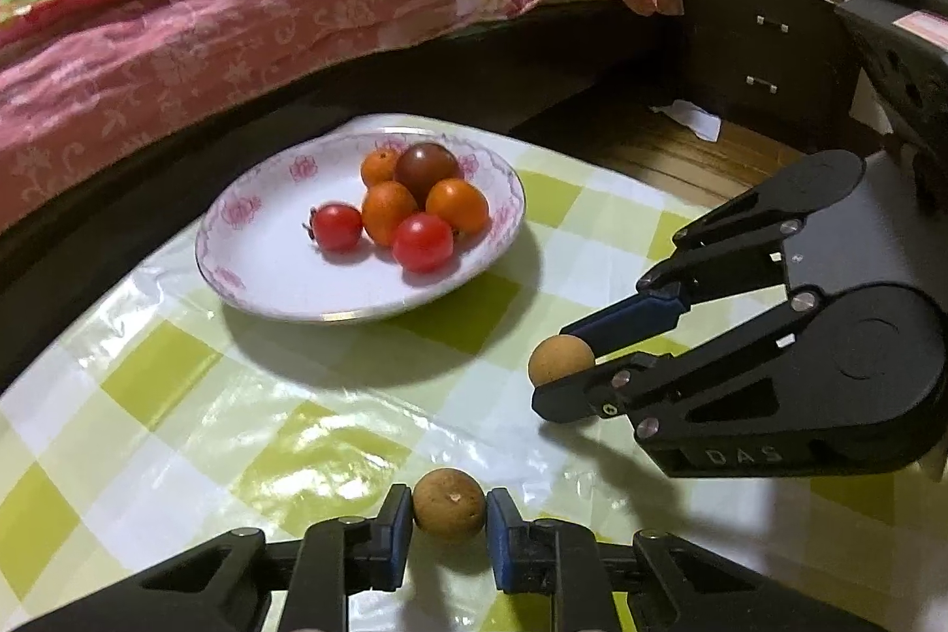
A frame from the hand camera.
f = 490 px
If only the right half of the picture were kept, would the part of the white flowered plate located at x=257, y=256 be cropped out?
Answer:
yes
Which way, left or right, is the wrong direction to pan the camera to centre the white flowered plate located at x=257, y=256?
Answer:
right
